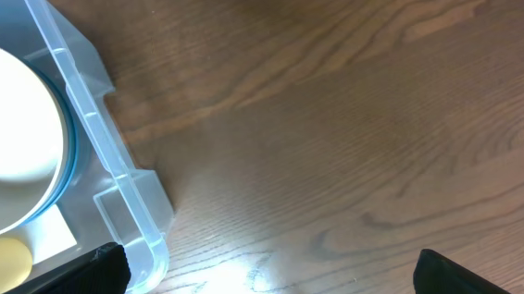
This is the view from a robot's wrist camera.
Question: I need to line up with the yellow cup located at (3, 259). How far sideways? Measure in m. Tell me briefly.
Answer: Probably 0.263 m left.

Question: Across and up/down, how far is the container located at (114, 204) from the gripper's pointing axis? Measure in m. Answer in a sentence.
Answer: The gripper should go 0.177 m left and 0.117 m down.

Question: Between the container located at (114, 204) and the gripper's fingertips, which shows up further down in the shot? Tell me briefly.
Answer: The gripper's fingertips are further down in the shot.

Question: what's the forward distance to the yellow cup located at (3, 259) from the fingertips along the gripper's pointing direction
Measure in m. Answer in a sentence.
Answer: That'd be 0.155 m.

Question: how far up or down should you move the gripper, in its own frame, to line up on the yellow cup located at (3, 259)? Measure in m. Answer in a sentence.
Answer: Go 0.141 m down.

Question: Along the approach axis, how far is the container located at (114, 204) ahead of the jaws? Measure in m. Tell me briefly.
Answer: 0.219 m or so.

